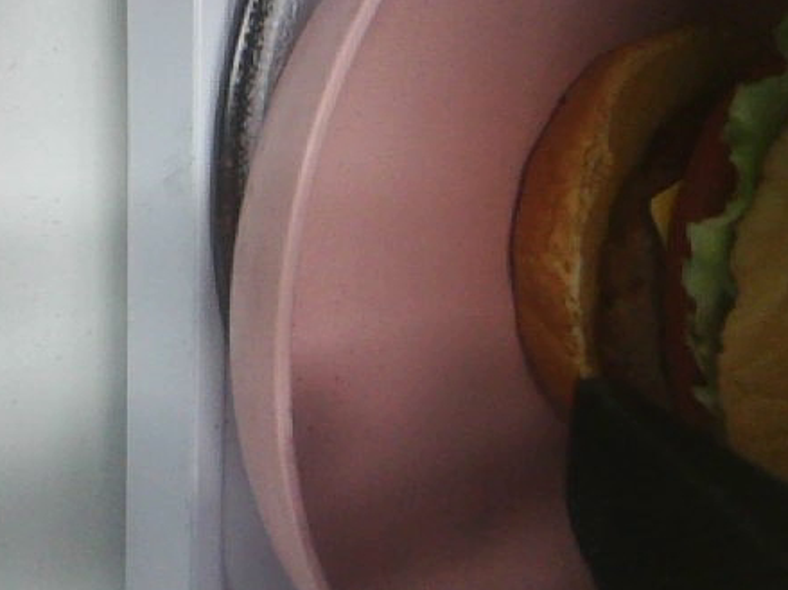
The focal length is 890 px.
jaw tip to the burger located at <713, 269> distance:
10.6 cm
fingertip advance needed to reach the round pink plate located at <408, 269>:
8.6 cm
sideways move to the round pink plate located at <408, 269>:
right by 3.4 cm
